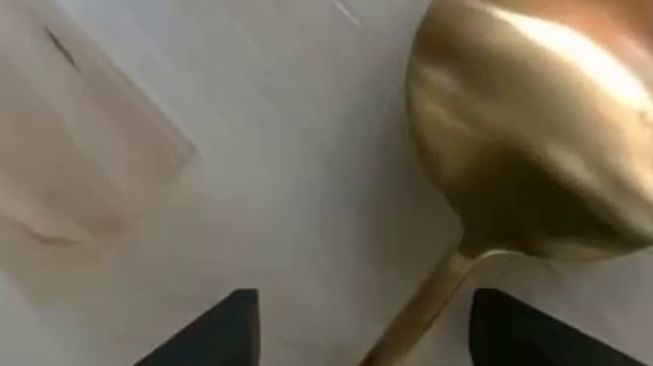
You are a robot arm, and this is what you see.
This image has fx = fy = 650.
Operator: How big a vertical shift, in the gripper frame, aims the gripper at the gold spoon seen at (564, 80) (cm)? A rough figure will do. Number only. Use signs: + is down.
Robot: -4
Operator: To grab the gold spoon seen at (564, 80), do I steer left or right?
Robot: right
